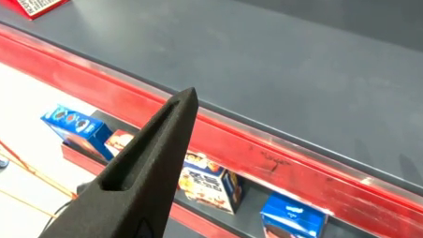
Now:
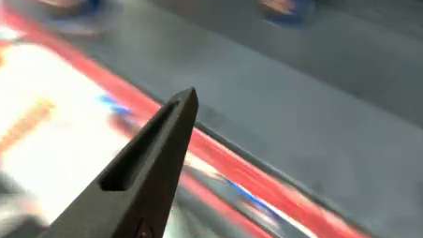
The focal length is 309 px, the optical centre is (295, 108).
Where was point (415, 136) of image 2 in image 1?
out of view
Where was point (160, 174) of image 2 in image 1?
on the gripper
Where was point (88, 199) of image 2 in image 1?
on the gripper
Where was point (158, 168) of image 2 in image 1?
on the gripper
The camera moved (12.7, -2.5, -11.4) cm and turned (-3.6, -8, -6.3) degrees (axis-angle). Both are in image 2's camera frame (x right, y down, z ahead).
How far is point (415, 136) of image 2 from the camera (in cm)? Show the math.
Same point in image 1: out of view, so can't triangulate
Estimated depth: about 36.0 cm
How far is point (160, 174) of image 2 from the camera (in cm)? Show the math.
Same point in image 1: it moves with the camera, so can't triangulate
Estimated depth: about 8.8 cm
